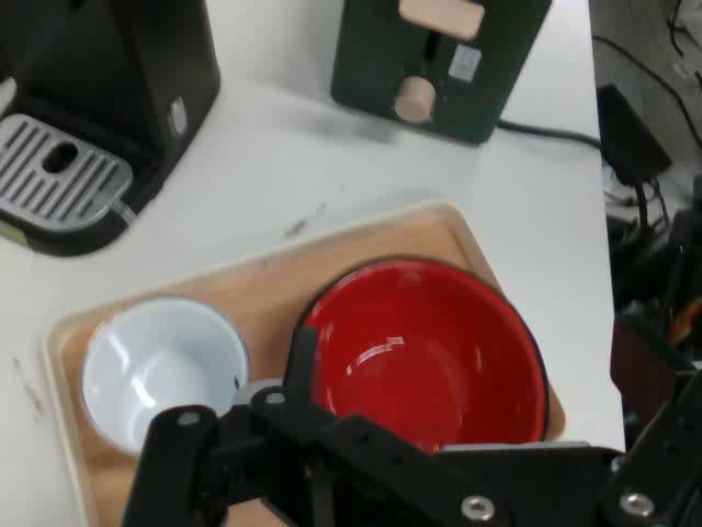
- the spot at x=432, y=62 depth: 463 mm
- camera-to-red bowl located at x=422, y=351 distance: 447 mm
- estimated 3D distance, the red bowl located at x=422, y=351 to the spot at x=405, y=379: 22 mm
